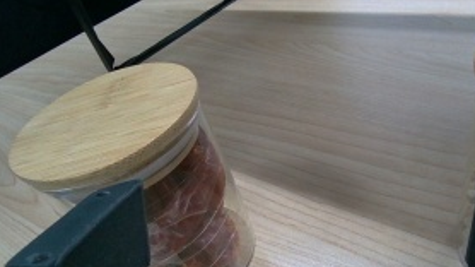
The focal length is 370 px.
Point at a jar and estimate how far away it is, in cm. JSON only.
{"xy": [122, 129], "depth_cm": 11.8}
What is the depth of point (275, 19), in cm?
38.4
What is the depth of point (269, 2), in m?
0.427
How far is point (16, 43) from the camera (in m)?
1.075
